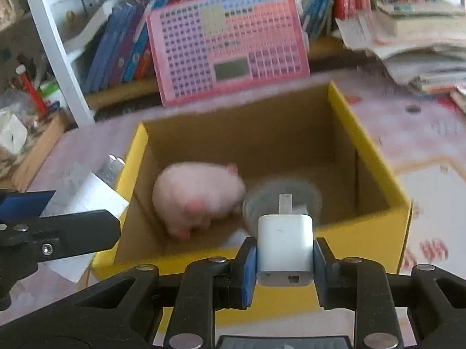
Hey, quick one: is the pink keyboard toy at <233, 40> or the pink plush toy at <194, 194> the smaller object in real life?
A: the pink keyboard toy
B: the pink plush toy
B
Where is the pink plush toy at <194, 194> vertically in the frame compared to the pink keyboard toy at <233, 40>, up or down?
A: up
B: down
B
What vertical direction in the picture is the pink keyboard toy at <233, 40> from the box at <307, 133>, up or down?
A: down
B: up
B
